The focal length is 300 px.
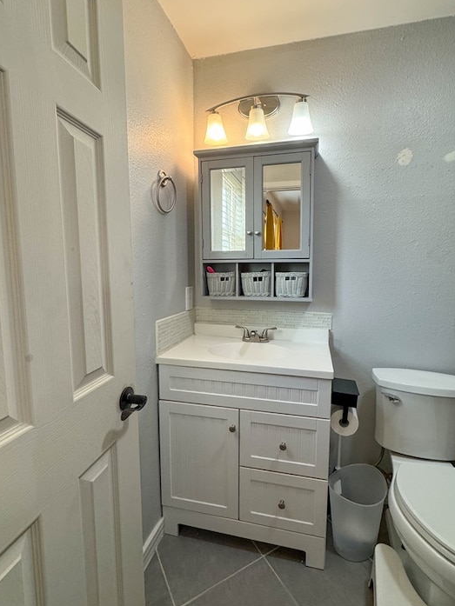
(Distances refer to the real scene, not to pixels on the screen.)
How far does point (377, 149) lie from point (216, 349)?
1282 millimetres

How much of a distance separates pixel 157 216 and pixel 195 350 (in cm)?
65

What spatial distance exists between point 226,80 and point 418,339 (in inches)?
66.6

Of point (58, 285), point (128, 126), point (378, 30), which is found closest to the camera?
point (58, 285)

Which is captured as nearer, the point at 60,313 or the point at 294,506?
the point at 60,313

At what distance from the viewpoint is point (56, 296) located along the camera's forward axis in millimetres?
573

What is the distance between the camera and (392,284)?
1.50 m

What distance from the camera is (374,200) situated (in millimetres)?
1483

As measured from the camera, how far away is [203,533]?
1.46 meters

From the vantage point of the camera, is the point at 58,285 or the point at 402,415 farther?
the point at 402,415

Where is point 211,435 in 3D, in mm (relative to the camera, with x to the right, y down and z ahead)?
(-64, 570, 1332)

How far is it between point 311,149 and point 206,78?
74cm

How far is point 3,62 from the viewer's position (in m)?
0.46

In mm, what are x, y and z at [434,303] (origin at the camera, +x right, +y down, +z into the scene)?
(1020, 3, 1451)

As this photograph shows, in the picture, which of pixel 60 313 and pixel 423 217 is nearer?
pixel 60 313

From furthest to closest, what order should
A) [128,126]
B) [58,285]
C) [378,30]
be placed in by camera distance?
[378,30] > [128,126] > [58,285]

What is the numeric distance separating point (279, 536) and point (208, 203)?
5.15 ft

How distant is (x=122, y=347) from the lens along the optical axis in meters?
0.80

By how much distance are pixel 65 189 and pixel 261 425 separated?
3.57 feet

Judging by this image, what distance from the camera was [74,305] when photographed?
634mm

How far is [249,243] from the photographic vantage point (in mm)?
1560

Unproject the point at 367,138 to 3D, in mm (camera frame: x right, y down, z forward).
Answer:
(697, -817, 1462)

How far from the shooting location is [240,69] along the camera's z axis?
1.59 m
